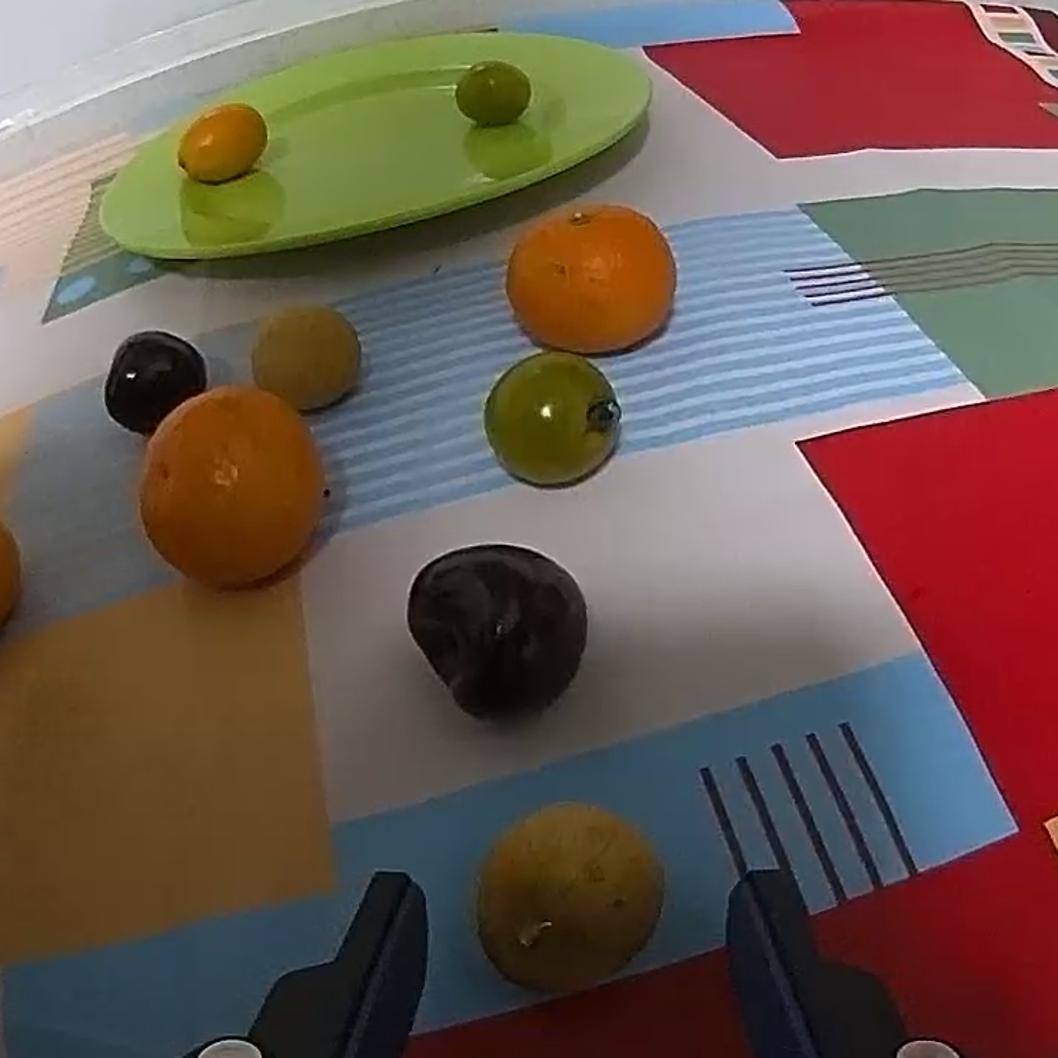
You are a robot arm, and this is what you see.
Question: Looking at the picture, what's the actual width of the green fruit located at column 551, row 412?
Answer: approx. 28 millimeters

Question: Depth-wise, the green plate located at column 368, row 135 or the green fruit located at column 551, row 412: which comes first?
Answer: the green fruit

